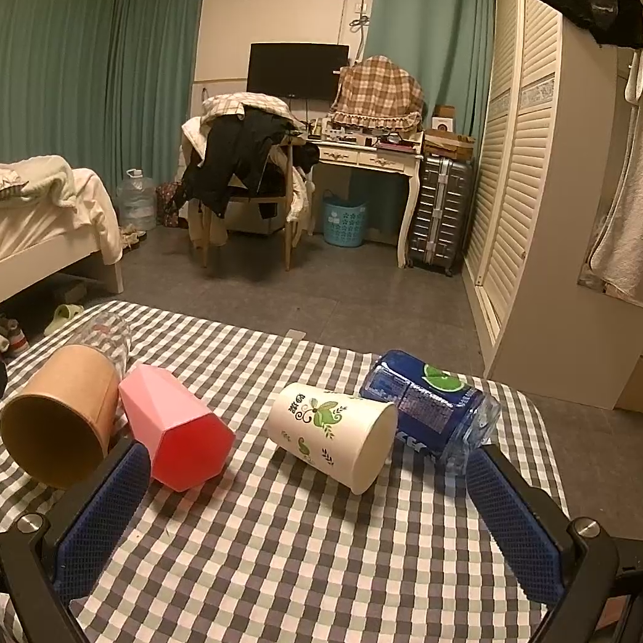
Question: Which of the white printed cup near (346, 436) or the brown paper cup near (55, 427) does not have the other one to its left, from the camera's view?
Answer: the brown paper cup

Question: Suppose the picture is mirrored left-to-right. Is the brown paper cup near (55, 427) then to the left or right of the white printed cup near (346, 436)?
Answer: right

